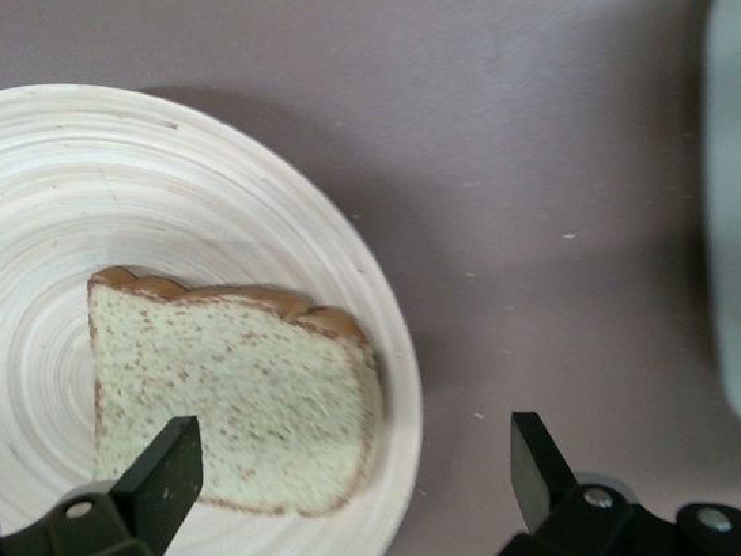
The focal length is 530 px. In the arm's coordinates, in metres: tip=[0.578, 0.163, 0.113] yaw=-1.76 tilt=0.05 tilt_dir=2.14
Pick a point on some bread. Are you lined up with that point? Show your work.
Bread: at (276, 378)
Where the gripper would land: (371, 337)
Offset right in the picture ≈ -0.043 m
Offset up in the picture ≈ -0.017 m
Picture right, in the arm's axes = (cos(yaw), sin(yaw)) = (cos(-1.76), sin(-1.76)) = (-0.188, -0.982)
Picture up, in the arm's axes = (-sin(yaw), cos(yaw)) = (0.982, -0.188)
Move = offset right × picture right + offset up × picture up = -0.043 × (-0.188, -0.982) + (-0.017) × (0.982, -0.188) = (-0.009, 0.045) m
New position = tip + move = (0.578, 0.163) + (-0.009, 0.045) = (0.569, 0.208) m
Length of the move = √((-0.009)² + 0.045²) = 0.046 m
Lined up (within 0.02 m)? 0.046 ≥ 0.02, so no
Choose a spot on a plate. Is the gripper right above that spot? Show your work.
Plate: at (80, 178)
Where the gripper would land: (371, 337)
Offset right in the picture ≈ -0.133 m
Offset up in the picture ≈ 0.074 m
Picture right, in the arm's axes = (cos(yaw), sin(yaw)) = (cos(-1.76), sin(-1.76)) = (-0.188, -0.982)
Picture up, in the arm's axes = (-sin(yaw), cos(yaw)) = (0.982, -0.188)
Move = offset right × picture right + offset up × picture up = -0.133 × (-0.188, -0.982) + 0.074 × (0.982, -0.188) = (0.098, 0.117) m
New position = tip + move = (0.578, 0.163) + (0.098, 0.117) = (0.676, 0.280) m
Length of the move = √(0.098² + 0.117²) = 0.153 m
Lined up (within 0.02 m)? 0.153 ≥ 0.02, so no
